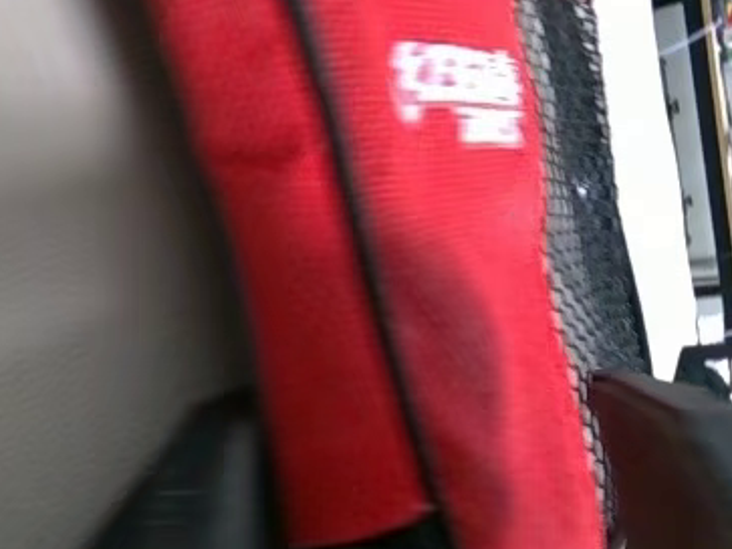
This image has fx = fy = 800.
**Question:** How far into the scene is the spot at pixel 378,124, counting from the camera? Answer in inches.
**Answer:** 3.8 inches

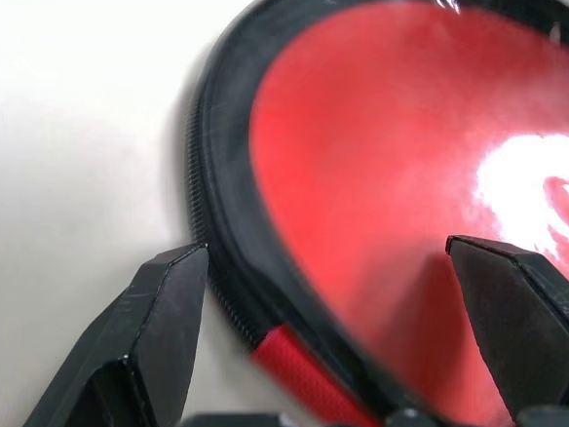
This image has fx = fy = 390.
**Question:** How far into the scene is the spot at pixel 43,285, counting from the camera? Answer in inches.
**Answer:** 4.0 inches

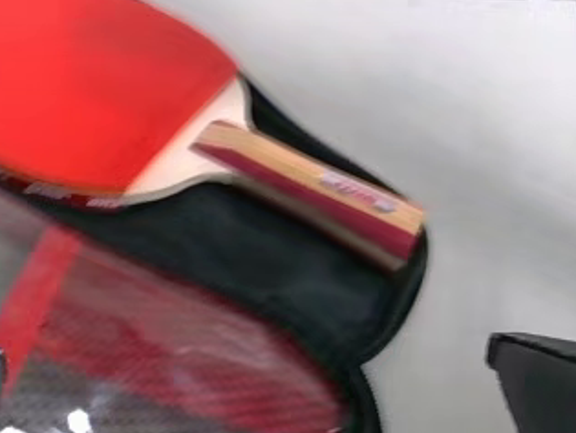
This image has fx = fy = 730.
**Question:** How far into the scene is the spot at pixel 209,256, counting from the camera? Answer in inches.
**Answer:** 10.4 inches

